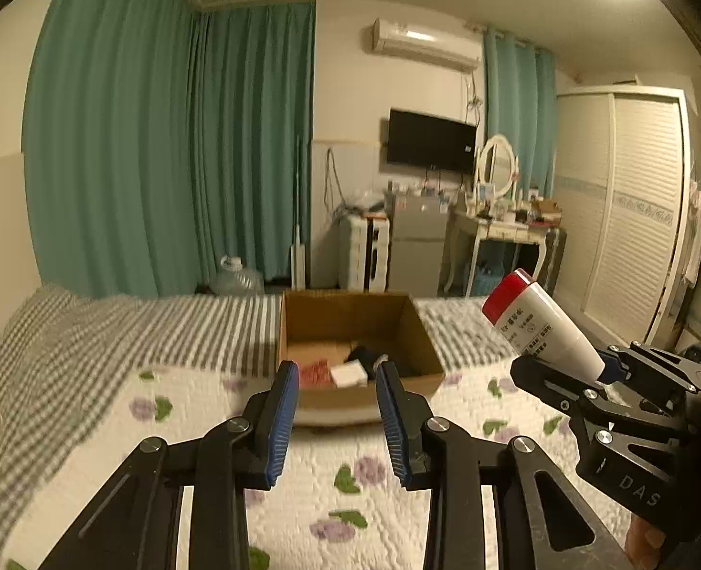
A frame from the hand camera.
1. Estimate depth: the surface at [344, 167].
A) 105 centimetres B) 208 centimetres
B) 208 centimetres
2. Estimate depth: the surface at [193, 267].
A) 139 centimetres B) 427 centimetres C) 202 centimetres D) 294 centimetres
C) 202 centimetres
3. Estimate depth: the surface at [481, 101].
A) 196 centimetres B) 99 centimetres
A) 196 centimetres
